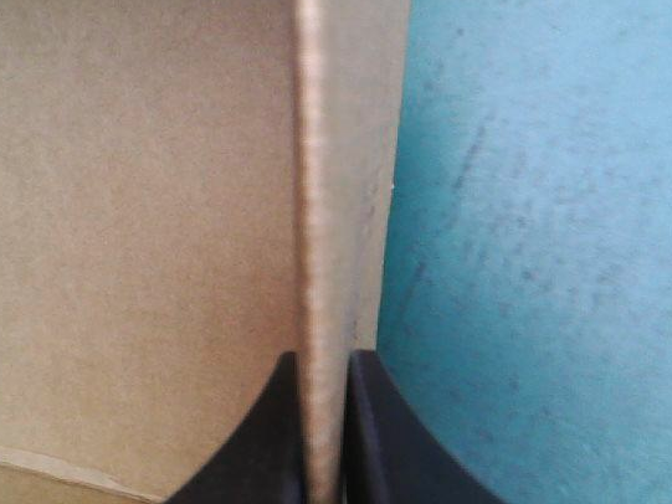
1. Quick one: depth of point x=287, y=472 in mm?
79 mm.
2. depth from camera for point x=441, y=342
I need it in mm.
226 mm.
3. Tell me the distance from the viewpoint to point x=378, y=469. I need it in mm.
79 mm.
